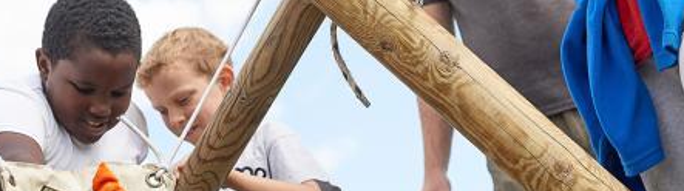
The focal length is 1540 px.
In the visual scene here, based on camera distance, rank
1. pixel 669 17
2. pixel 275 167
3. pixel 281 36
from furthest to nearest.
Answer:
pixel 275 167, pixel 281 36, pixel 669 17

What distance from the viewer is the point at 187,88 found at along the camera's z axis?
141 inches

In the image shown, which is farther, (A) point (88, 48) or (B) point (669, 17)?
(A) point (88, 48)

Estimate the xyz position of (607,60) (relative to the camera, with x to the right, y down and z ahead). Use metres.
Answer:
(0.46, -0.06, 2.73)

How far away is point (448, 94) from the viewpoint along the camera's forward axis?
2.60m

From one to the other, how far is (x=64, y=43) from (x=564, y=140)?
3.50 feet

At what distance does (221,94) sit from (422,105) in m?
0.58

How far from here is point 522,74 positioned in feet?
12.3

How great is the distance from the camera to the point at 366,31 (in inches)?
105

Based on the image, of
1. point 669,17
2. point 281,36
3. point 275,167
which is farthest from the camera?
point 275,167

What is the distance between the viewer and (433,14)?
3.89 meters

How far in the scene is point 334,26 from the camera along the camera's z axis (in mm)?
2931

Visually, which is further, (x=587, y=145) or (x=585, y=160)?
(x=587, y=145)

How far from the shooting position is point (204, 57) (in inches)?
142

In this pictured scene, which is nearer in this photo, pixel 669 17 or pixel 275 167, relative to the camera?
pixel 669 17

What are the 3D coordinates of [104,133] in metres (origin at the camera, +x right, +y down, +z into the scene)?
(-0.49, 0.08, 3.15)

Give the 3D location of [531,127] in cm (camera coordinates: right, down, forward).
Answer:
(31, 5, 258)

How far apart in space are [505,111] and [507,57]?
3.88 ft

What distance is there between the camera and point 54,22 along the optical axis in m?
3.16

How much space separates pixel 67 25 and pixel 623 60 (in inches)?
43.9

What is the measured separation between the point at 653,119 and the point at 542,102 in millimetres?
989

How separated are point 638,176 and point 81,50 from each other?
1.10 metres

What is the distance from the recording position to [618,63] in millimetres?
2713
